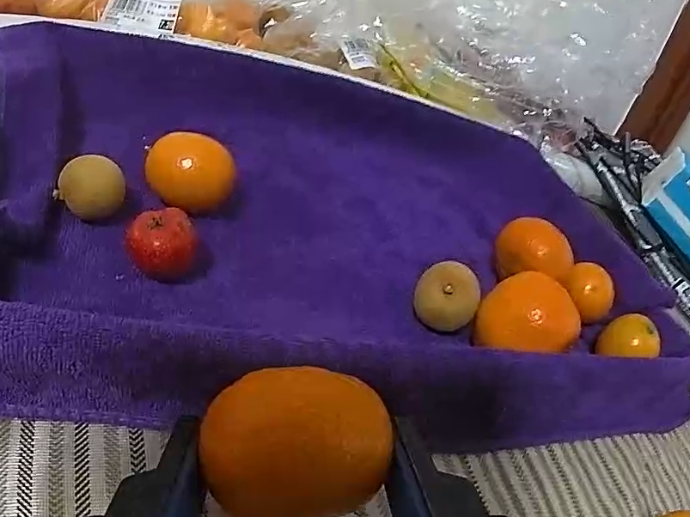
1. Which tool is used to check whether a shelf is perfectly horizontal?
A spirit level
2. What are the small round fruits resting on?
A purple towel
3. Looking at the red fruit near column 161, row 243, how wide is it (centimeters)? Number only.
2.4
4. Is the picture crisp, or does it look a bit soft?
It looks a bit soft, with fine details smoothed over.
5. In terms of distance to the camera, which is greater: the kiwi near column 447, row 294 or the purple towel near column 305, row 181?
purple towel
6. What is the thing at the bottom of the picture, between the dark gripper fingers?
An orange citrus fruit
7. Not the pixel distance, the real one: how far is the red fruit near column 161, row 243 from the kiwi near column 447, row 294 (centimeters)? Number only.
10.7
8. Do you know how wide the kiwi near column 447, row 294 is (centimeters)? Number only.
2.6
